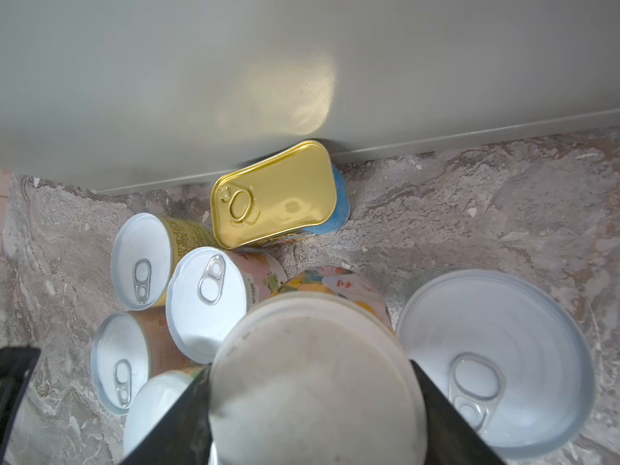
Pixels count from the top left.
Q1. Distance from the surface at <488, 371> to the pale can @ <154, 406> (inches)? Format: JSON
A1. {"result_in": 7.2}

Q2. Work out how far the yellow can @ <315, 374> is from the camera's viewpoint. Measure in inches. Format: JSON
A2. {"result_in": 2.8}

Q3. Compare the depth of the surface at <178, 251> and the pale can @ <154, 406>. Which is farther? Format: JSON
A3. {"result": "surface at <178, 251>"}

Q4. The surface at <488, 371> and the surface at <154, 132>: which is further from the camera? Format: JSON
A4. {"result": "surface at <154, 132>"}

Q5. Estimate the camera's range to the surface at <212, 397>. Measure in inches. Format: JSON
A5. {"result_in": 3.0}

Q6. am i right that the surface at <488, 183> is further from camera than the surface at <465, 273>
Format: JSON
A6. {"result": true}

Q7. Quick one: depth of the surface at <573, 148> (inches)? Format: JSON
A7. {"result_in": 6.3}

